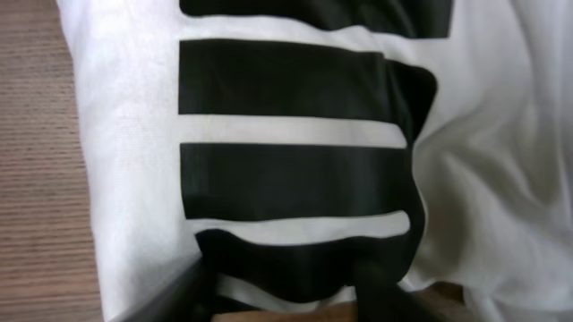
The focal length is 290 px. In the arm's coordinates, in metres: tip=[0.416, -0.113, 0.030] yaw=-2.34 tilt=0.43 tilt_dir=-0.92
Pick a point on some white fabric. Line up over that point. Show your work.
White fabric: at (494, 151)
Where the gripper would land: (284, 264)
Offset right in the picture ≈ 0.103 m
Offset up in the picture ≈ 0.039 m
Picture right, in the arm's axes = (cos(yaw), sin(yaw)) = (cos(-2.34), sin(-2.34)) = (-0.696, -0.718)
Picture up, in the arm's axes = (-sin(yaw), cos(yaw)) = (0.718, -0.696)
Move = offset right × picture right + offset up × picture up = 0.103 × (-0.696, -0.718) + 0.039 × (0.718, -0.696) = (-0.044, -0.101) m
Goal = tip + move = (0.416, -0.113) + (-0.044, -0.101) = (0.372, -0.214) m
Distance to move = √((-0.044)² + (-0.101)²) = 0.110 m
Lined up before moving (within 0.02 m)? 0.110 ≥ 0.02, so no
